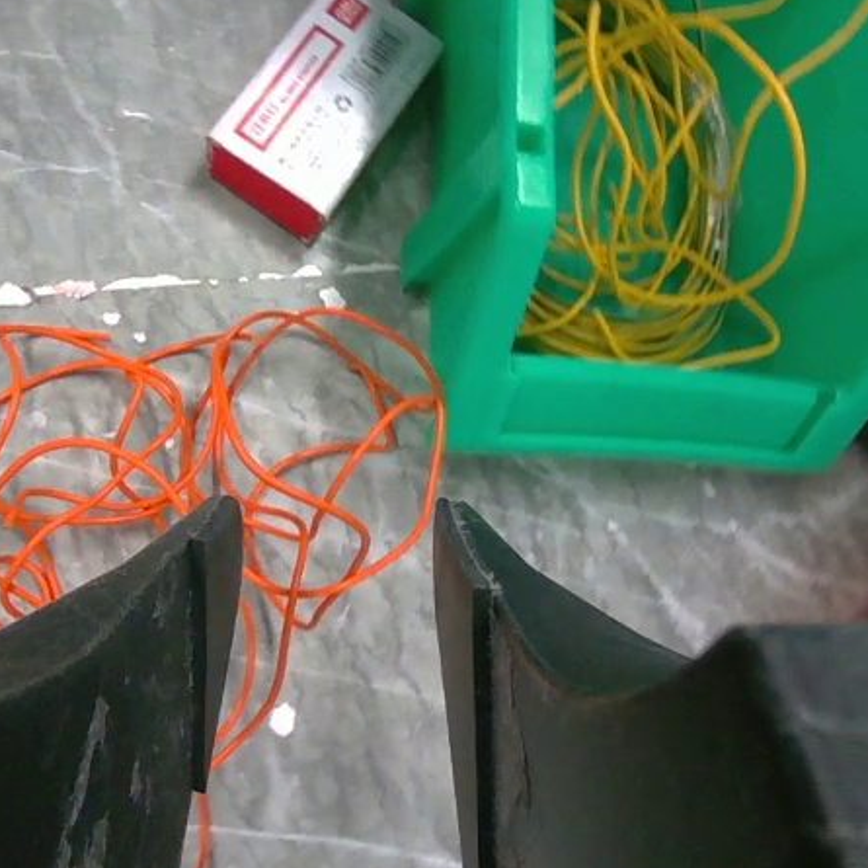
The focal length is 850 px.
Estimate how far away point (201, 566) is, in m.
0.113
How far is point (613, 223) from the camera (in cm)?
25.5
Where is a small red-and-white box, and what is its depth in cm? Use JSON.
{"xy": [309, 118], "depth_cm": 22.9}
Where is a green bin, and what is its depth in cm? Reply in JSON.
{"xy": [867, 287], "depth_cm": 21.9}
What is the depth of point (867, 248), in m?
0.220
